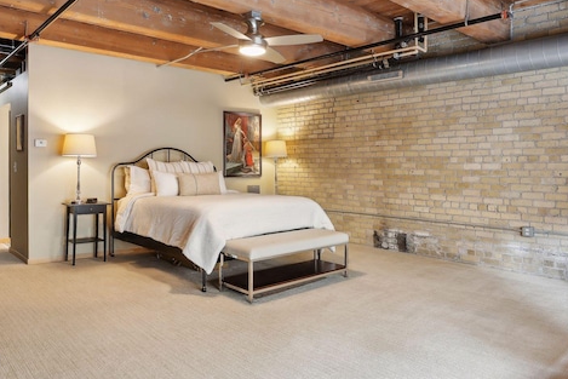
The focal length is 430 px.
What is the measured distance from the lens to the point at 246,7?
3902 millimetres

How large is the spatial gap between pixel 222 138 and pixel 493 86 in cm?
424

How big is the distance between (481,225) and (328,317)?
2.93 meters

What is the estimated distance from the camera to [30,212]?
18.0 feet

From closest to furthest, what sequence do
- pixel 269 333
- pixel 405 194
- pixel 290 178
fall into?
1. pixel 269 333
2. pixel 405 194
3. pixel 290 178

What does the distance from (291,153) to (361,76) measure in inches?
89.0

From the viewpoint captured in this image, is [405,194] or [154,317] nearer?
[154,317]

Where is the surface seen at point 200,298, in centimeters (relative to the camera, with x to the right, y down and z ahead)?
(-80, 103, 411)

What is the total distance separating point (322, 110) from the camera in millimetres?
7428

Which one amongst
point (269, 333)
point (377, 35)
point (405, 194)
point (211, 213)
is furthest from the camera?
point (405, 194)

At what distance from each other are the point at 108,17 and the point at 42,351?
3182 millimetres

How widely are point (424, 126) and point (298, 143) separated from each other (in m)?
2.53

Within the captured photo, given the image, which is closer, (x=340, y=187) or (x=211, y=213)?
(x=211, y=213)

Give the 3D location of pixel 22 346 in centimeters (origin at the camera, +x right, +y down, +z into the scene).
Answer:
(-182, 109, 297)

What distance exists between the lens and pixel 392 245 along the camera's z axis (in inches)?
253

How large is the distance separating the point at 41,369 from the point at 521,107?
5.36 meters

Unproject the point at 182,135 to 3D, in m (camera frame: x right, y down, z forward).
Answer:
(-1.66, -0.89, 6.90)

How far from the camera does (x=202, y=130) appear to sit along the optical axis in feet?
23.5

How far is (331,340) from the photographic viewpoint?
10.3ft

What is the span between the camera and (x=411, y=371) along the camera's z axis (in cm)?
270

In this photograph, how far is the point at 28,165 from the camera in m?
5.48

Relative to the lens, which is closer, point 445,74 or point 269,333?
point 269,333

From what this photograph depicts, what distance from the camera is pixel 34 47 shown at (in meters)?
5.35
